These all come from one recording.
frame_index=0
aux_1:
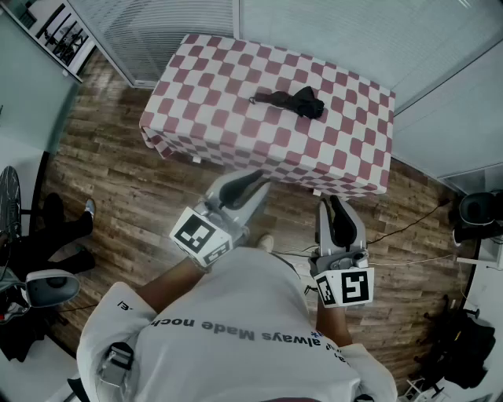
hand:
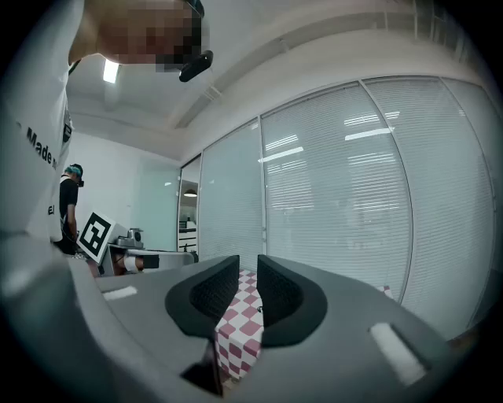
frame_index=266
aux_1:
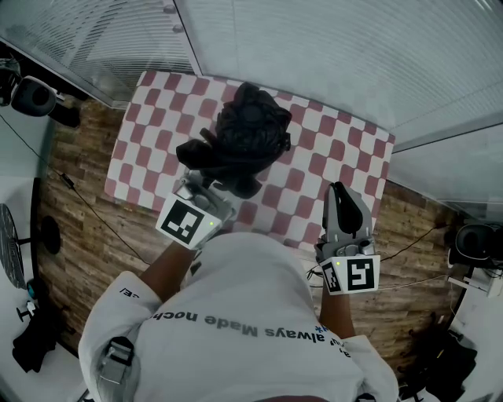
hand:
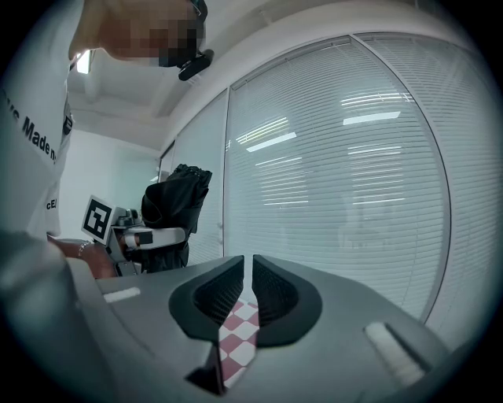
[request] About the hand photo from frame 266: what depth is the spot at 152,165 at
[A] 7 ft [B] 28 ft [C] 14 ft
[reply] A
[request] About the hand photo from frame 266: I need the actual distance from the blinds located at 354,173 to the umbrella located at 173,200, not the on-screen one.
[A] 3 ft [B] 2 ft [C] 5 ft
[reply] B
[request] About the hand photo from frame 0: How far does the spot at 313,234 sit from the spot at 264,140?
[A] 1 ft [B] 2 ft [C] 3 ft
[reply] C
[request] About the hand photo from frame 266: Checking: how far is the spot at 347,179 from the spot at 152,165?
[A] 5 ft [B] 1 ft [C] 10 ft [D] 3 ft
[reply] C
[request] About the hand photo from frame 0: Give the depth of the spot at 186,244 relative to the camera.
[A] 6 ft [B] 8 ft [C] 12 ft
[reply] B
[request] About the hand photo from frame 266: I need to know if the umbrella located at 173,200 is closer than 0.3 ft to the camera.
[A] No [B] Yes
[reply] A
